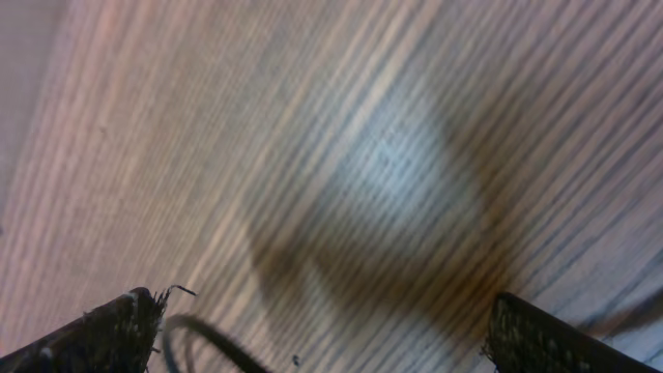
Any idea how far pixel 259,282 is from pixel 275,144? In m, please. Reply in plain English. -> The real-world distance between pixel 259,282 and pixel 275,144 is approximately 0.060 m.
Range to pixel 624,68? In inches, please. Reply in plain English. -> From the lens, pixel 624,68 is about 3.8 in away.
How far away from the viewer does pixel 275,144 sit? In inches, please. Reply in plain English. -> The depth of pixel 275,144 is 5.5 in.
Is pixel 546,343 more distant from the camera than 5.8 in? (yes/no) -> no
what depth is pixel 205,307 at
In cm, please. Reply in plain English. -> The camera sees pixel 205,307 at a depth of 15.9 cm.
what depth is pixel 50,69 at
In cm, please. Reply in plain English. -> The depth of pixel 50,69 is 18.5 cm.
